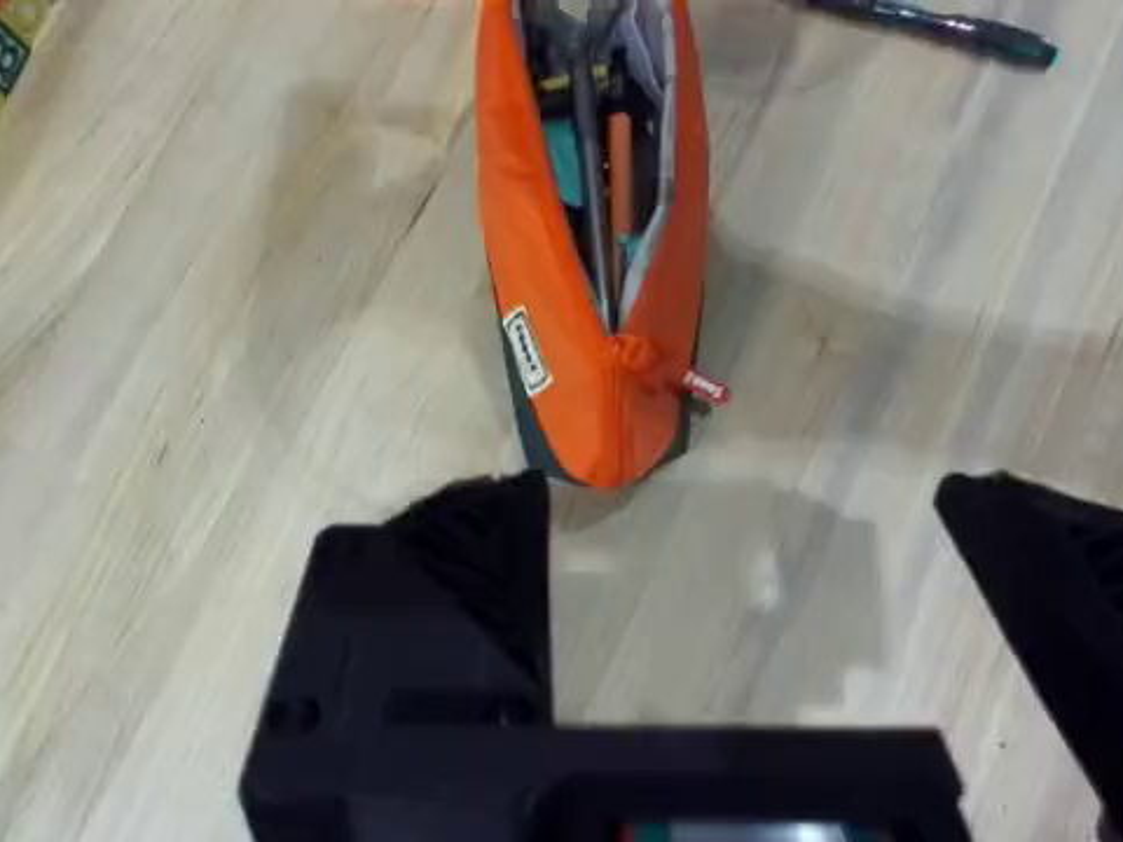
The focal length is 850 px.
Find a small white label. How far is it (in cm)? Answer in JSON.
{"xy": [536, 375], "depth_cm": 36.5}
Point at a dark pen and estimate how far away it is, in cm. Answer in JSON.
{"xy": [983, 36], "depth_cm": 43.3}
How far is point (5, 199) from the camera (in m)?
0.44
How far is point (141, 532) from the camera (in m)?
0.41
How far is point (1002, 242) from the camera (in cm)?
42.3
